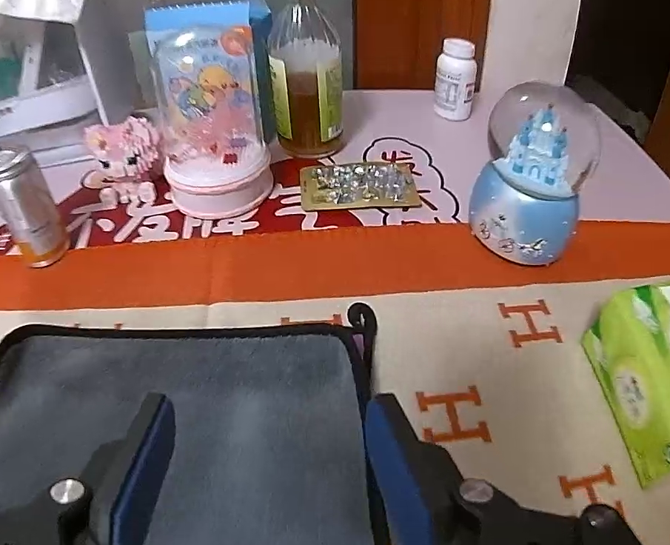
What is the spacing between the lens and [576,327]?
1.117 feet

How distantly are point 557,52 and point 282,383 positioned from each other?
65.6 centimetres

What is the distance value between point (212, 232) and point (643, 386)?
0.379m

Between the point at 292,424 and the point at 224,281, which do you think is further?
the point at 224,281

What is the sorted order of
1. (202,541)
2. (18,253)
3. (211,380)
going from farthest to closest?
(18,253)
(211,380)
(202,541)

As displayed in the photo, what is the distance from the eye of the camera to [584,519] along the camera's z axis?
0.237ft

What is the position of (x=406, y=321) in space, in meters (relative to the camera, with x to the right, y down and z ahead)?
(0.055, 0.037, 0.344)

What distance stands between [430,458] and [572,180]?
0.323 m

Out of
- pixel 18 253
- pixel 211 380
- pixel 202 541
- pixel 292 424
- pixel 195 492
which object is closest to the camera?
pixel 202 541

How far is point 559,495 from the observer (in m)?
0.248

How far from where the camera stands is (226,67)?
42.2cm

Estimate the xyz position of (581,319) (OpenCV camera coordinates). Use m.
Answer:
(0.213, 0.038, 0.346)

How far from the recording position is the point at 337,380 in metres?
0.288

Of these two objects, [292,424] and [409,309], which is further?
[409,309]

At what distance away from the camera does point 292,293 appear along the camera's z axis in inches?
14.17

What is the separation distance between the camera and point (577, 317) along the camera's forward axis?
1.139 feet

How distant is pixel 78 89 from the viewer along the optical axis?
0.422 meters

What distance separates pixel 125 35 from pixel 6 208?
28.1 cm

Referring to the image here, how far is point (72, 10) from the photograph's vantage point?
1.100 ft

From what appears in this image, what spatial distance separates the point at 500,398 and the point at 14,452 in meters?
0.342

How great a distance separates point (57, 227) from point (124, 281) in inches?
3.64

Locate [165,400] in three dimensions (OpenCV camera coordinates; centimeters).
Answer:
(-4.4, 3.4, 11.1)
